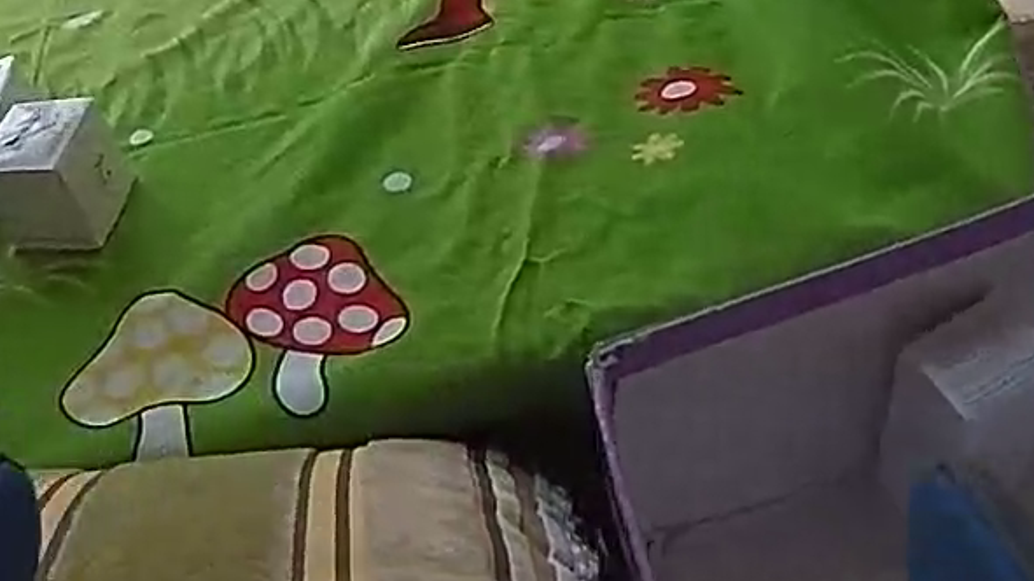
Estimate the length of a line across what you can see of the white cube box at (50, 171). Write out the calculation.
Real size: about 5.5 cm
Opposite edges: (50, 100), (50, 249)
Apparent size = 249 - 100 = 149 px
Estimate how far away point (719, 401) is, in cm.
31.5
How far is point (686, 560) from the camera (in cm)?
35.0
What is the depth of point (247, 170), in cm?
39.6
